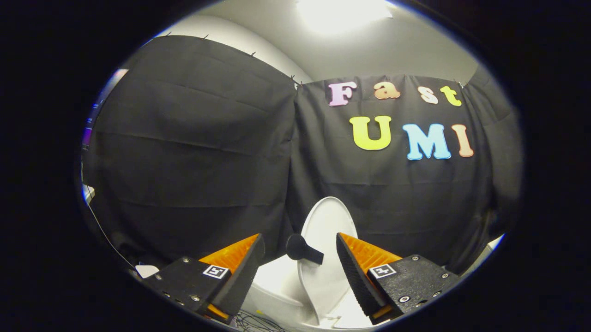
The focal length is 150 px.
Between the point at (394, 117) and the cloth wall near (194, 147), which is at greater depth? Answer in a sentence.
That would be the point at (394, 117).
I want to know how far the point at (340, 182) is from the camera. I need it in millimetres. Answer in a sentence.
It's 1078 mm away.
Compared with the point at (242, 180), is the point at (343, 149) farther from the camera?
yes
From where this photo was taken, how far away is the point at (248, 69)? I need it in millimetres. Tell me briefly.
About 892 mm from the camera.
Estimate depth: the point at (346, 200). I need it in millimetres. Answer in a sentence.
Its depth is about 1045 mm.
